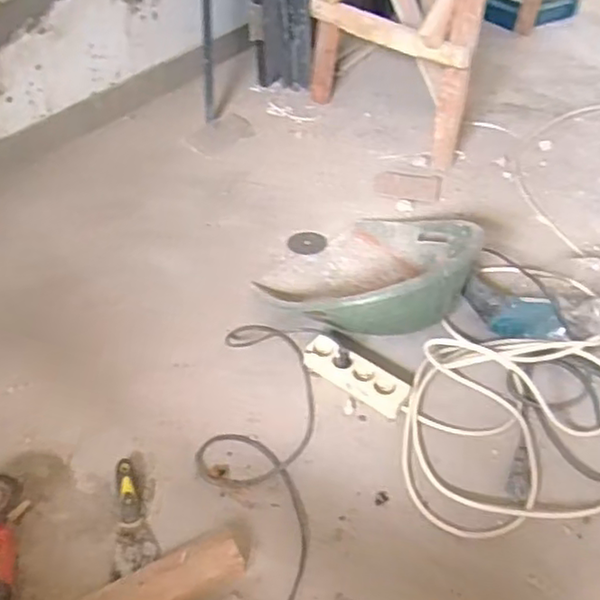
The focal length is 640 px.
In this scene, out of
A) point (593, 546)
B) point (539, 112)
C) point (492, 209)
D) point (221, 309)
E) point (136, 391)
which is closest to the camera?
point (593, 546)

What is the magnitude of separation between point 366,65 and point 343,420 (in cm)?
152.1

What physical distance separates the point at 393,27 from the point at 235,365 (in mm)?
1048

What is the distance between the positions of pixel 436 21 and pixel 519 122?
0.597 metres

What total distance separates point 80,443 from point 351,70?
1.653 meters

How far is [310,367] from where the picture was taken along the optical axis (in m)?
1.165

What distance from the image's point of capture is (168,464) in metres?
1.010

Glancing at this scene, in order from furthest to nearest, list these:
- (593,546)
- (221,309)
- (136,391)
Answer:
1. (221,309)
2. (136,391)
3. (593,546)

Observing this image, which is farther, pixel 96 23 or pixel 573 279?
pixel 96 23

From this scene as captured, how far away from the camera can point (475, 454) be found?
41.59 inches

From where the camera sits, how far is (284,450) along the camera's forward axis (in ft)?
3.454

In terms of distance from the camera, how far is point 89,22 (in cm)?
162.0

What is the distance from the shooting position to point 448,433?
1085 millimetres

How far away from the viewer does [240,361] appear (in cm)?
116.5

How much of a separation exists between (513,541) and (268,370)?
0.484 m

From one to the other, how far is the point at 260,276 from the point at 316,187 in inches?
16.15

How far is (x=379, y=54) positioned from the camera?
2276mm

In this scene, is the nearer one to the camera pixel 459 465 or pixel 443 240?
pixel 459 465

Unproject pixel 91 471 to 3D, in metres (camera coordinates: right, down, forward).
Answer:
(-0.322, 0.265, 0.990)

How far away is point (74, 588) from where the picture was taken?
861mm

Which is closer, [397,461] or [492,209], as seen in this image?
[397,461]

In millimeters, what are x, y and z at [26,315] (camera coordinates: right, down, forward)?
(-516, 30, 1209)

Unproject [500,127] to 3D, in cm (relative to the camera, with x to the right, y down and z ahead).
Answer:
(60.7, -52.2, 194.1)
